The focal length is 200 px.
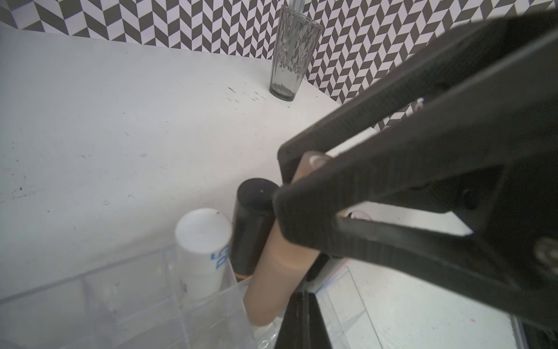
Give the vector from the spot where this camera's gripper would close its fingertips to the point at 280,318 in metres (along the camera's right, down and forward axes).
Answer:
(-0.013, 0.042, 0.052)

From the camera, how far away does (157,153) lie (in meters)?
0.213

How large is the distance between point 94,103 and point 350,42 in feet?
1.886

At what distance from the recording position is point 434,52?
0.203 feet

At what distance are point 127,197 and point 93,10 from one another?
13.81 inches

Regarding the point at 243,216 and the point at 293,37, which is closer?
the point at 243,216

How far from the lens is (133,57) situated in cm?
33.1

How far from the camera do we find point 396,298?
20.3 centimetres

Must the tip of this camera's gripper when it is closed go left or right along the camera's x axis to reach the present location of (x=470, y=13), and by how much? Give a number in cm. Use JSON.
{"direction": "right", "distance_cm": 35.1}

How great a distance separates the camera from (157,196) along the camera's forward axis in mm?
181

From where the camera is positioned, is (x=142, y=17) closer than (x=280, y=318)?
No

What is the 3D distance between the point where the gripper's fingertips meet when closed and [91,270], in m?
0.142

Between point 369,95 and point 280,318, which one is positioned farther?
point 280,318

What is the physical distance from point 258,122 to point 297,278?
0.978 ft

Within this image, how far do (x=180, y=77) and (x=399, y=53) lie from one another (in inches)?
19.70

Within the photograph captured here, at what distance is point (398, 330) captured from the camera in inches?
7.09

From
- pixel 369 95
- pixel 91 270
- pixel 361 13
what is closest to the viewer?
pixel 369 95

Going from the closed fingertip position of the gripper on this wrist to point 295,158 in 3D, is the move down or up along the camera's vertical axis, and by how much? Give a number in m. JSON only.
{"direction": "up", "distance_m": 0.061}

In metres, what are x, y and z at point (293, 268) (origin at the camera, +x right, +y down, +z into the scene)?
(-0.001, 0.031, 0.080)

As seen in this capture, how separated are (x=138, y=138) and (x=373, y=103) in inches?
10.06

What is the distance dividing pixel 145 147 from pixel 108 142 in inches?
1.20

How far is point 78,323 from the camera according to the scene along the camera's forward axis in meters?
0.114

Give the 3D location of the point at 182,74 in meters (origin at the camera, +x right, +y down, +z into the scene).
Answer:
(-0.204, -0.189, 0.350)

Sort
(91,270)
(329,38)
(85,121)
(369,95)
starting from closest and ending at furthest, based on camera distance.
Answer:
(369,95) → (91,270) → (85,121) → (329,38)

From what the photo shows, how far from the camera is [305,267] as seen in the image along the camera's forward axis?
8.2 centimetres

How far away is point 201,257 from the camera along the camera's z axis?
77mm

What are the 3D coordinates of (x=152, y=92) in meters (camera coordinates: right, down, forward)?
(-0.210, -0.129, 0.284)
